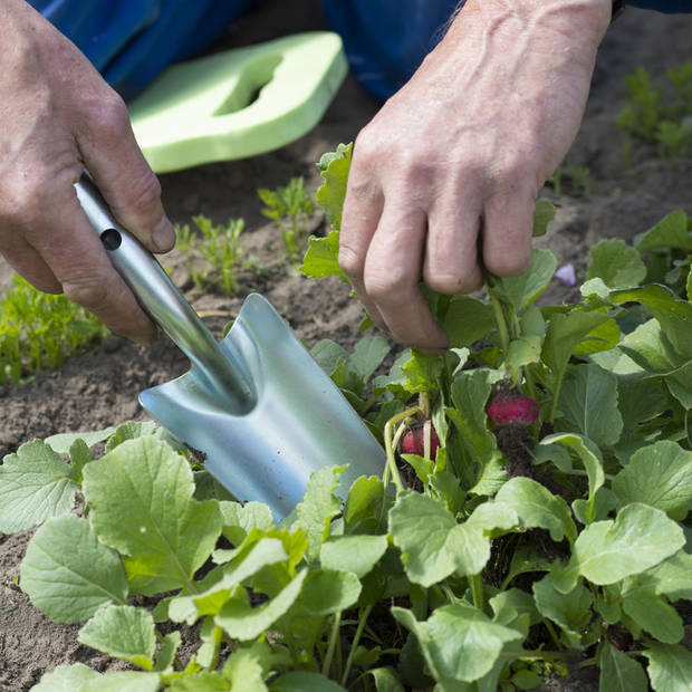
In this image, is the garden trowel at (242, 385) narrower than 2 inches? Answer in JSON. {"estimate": false}
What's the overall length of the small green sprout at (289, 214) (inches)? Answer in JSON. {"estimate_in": 2.1}
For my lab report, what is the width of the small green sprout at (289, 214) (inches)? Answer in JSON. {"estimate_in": 1.4}
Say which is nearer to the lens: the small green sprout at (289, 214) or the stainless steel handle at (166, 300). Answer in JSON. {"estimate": "stainless steel handle"}
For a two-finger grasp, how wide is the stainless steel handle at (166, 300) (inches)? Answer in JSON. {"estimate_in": 0.7}
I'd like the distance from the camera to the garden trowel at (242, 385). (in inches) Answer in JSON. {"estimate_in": 26.6}
